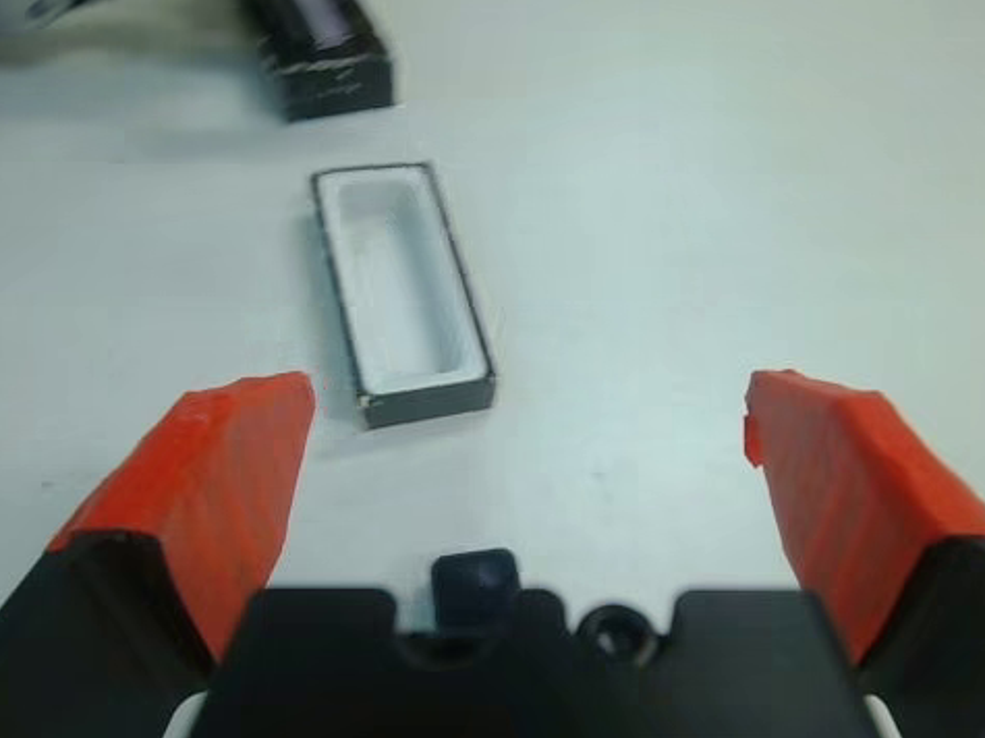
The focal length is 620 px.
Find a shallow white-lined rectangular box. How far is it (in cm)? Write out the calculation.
Pixel: (399, 316)
Opposite edges: (339, 304), (464, 277)
Size in pixels = sqrt((464 - 339)^2 + (304 - 277)^2) = 128 px
True size: about 4.7 cm
Depth = focal length * true size / size in pixels = 620 * 4.7 / 128 = 22.8 cm
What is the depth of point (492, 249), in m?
0.267
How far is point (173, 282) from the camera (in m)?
0.233
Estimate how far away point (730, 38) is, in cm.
36.7
